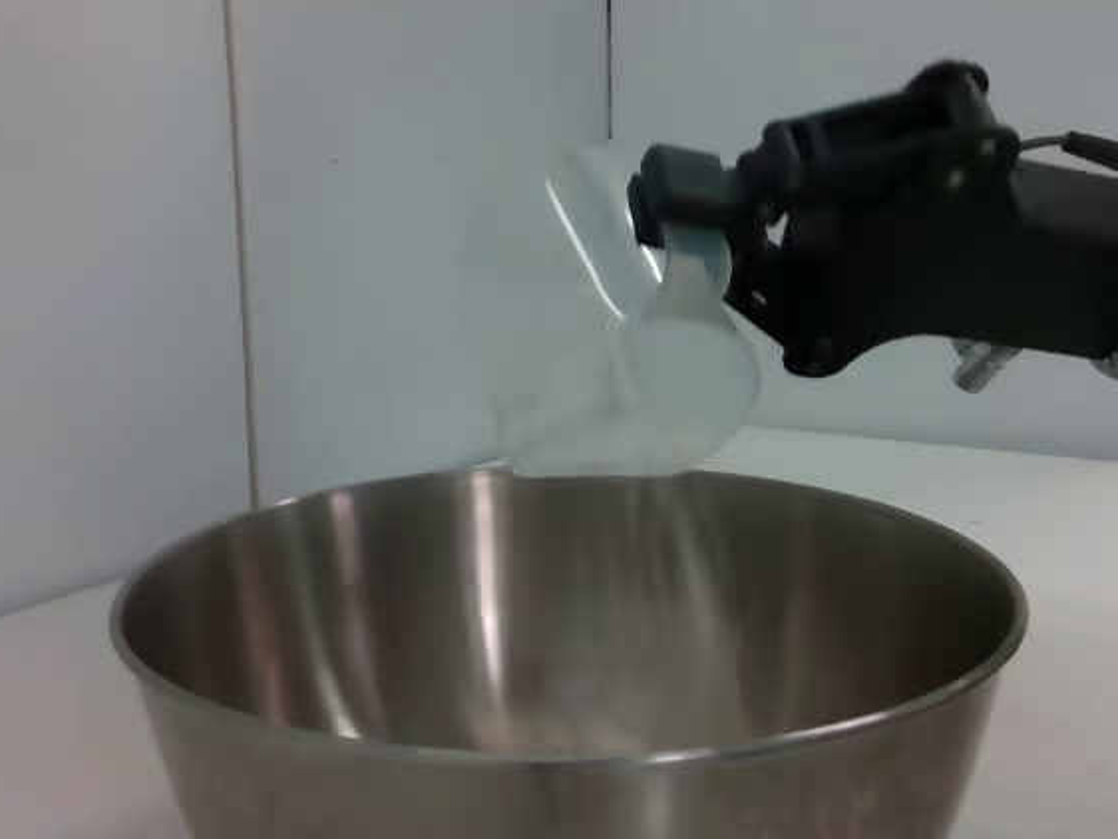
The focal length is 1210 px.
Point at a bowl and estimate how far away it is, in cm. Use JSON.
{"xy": [559, 678], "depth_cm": 38.1}
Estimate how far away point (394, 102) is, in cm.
74.9
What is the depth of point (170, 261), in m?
0.625
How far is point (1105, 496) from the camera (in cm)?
69.3
